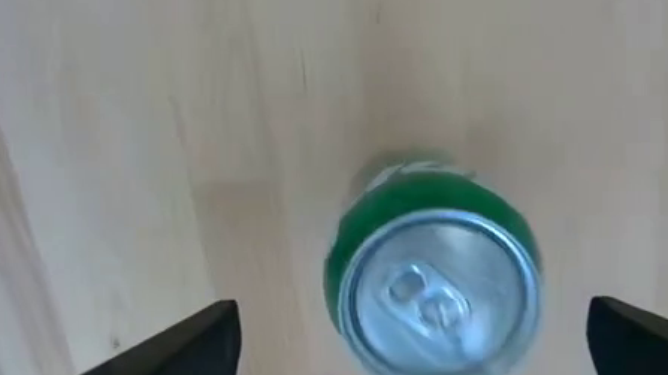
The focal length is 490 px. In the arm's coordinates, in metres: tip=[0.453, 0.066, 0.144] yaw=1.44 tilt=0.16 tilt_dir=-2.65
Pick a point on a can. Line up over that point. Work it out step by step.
Can: pixel (437, 299)
Spot straight below the gripper: (412, 296)
Gap right in the image ≈ 0.006 m
Gap up in the image ≈ 0.000 m
Image right, in the arm's axes = (cos(yaw), sin(yaw)) = (cos(1.44), sin(1.44)) = (0.130, 0.991)
Image up, in the arm's axes = (-sin(yaw), cos(yaw)) = (-0.991, 0.130)
Move = gap right × image right + gap up × image up = 0.006 × (0.130, 0.991) + 0.000 × (-0.991, 0.130) = (0.001, 0.006) m
Goal = tip + move = (0.453, 0.066) + (0.001, 0.006) = (0.454, 0.072) m
Distance to move = √(0.001² + 0.006²) = 0.006 m
Lined up already (within 0.02 m)? 0.006 < 0.02, so yes
